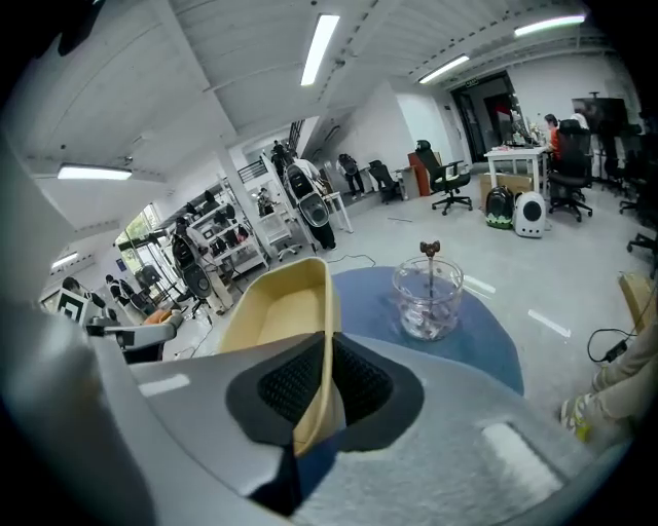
(1) Who's farther from the camera here, point [303, 284] or point [232, 221]? Answer in JSON.
Solution: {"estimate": "point [232, 221]"}
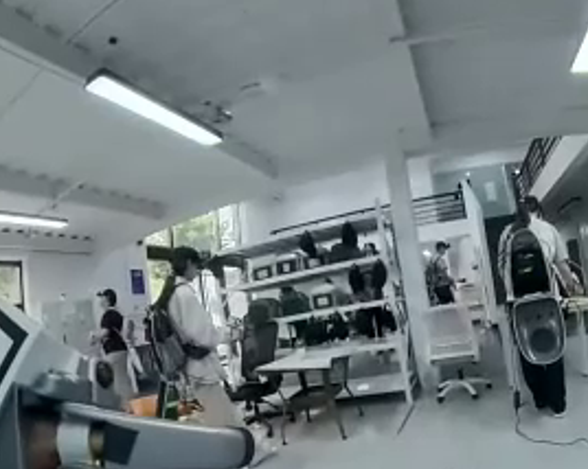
(2) Who's farther from the camera here, point [523, 246] or point [402, 296]? Answer in JSON.
Solution: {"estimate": "point [402, 296]"}
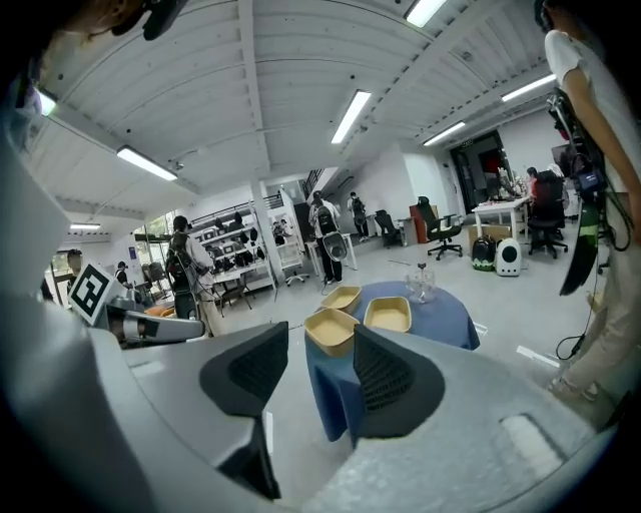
(3) Who's farther from the camera here, point [417, 174] or point [316, 209]? Answer in JSON.
Solution: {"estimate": "point [417, 174]"}
